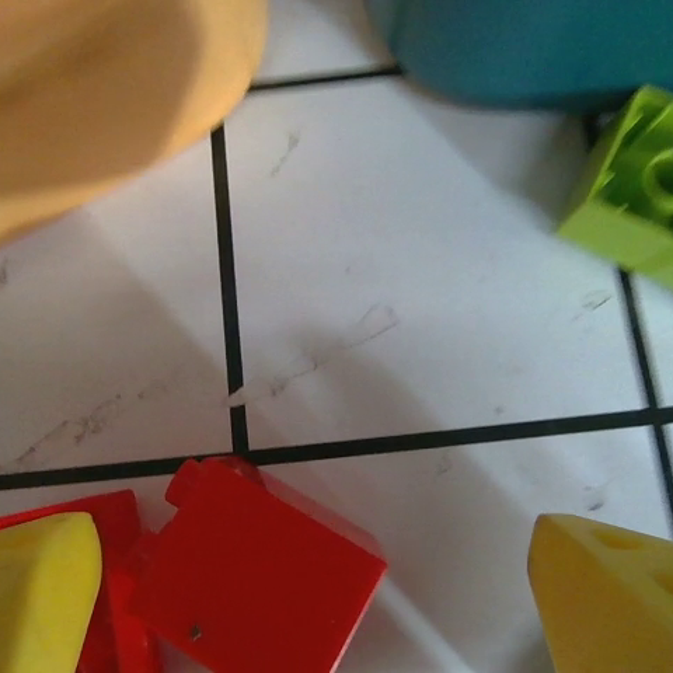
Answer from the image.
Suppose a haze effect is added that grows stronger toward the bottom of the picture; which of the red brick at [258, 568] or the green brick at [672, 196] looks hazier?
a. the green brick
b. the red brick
b. the red brick
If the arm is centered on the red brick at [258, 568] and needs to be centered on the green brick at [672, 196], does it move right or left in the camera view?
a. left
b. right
b. right
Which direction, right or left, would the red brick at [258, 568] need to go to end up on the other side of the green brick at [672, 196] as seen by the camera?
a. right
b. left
a. right
